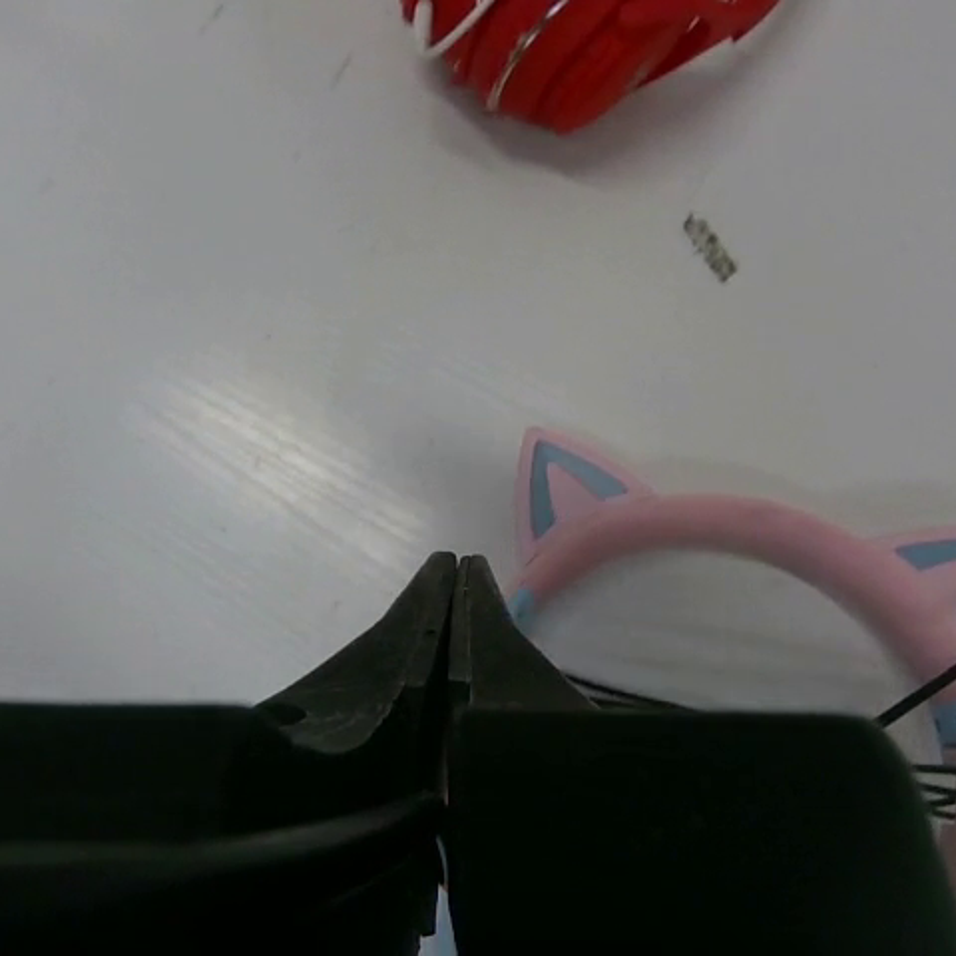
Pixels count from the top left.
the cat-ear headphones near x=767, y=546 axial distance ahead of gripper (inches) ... 3.1
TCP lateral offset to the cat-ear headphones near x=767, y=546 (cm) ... right 10.5
